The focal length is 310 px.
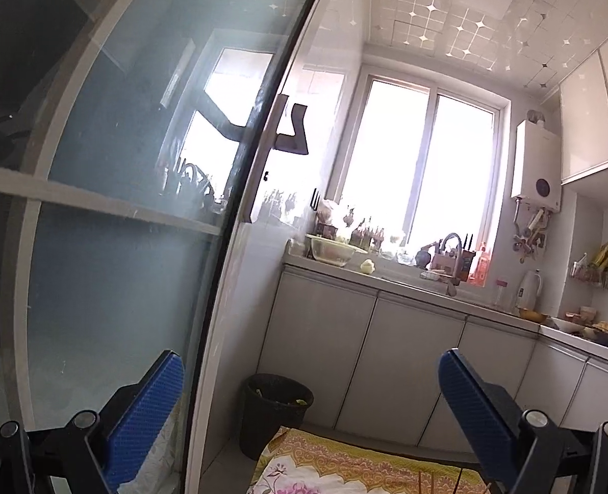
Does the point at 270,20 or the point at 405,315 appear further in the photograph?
the point at 405,315

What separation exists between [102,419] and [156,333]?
21.9 cm

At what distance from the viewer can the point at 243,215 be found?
1.274 ft

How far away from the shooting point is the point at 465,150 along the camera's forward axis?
1.872 metres

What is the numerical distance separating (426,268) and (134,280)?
1758 millimetres

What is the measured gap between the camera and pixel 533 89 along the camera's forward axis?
5.123 ft

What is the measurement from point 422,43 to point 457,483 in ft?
7.519

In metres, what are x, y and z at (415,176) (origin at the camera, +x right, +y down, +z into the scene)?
(0.713, -0.457, 1.900)

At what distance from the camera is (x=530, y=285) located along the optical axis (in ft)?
4.954

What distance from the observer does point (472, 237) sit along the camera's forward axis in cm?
177.3

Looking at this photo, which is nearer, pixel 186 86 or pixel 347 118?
pixel 186 86

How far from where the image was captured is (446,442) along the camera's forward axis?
114.6 centimetres

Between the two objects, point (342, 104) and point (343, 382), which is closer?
point (343, 382)

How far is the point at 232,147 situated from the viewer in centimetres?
32.2

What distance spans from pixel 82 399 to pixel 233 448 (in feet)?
3.608

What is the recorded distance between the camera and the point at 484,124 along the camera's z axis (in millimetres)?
1871

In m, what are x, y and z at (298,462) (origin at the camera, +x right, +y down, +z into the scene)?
(-0.018, 0.512, 0.625)

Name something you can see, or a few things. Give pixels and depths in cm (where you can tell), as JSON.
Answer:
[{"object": "black waste bin", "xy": [276, 412], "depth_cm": 94.6}, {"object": "glass sliding door", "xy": [83, 264]}]
